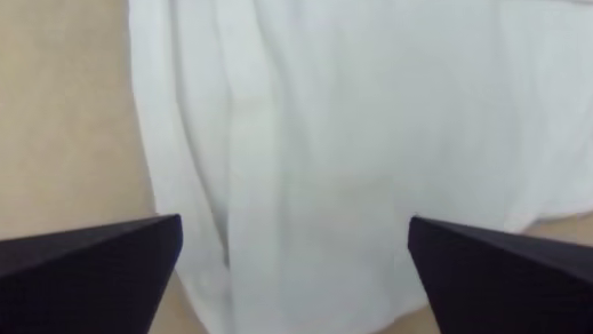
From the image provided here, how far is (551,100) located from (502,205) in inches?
3.09

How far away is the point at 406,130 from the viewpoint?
0.18 meters

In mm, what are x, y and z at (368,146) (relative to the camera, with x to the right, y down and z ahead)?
(33, -9, 180)

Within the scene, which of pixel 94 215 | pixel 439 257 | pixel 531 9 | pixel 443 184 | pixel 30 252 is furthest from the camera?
pixel 531 9

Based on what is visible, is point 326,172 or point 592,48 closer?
point 326,172

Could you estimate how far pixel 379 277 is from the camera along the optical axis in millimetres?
170

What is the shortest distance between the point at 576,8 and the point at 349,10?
0.619 ft

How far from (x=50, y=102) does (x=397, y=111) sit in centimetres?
16.8

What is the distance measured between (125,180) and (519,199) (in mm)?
195

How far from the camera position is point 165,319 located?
0.15 m

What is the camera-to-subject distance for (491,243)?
0.238ft

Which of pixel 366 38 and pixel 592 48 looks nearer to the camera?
pixel 366 38

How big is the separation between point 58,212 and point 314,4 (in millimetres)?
159

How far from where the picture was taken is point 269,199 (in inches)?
6.68

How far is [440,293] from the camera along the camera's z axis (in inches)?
3.63

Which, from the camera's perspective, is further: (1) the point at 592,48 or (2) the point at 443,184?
(1) the point at 592,48

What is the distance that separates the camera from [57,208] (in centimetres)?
15.3

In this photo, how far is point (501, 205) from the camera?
18.4 cm

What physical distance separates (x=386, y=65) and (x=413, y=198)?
0.07 metres

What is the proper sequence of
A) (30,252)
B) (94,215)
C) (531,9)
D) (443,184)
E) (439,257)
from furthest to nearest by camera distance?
(531,9)
(443,184)
(94,215)
(439,257)
(30,252)

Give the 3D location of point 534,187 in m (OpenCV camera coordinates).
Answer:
(0.131, 0.014, 0.190)

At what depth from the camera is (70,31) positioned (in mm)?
166

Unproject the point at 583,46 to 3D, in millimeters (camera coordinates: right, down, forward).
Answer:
(205, -80, 216)
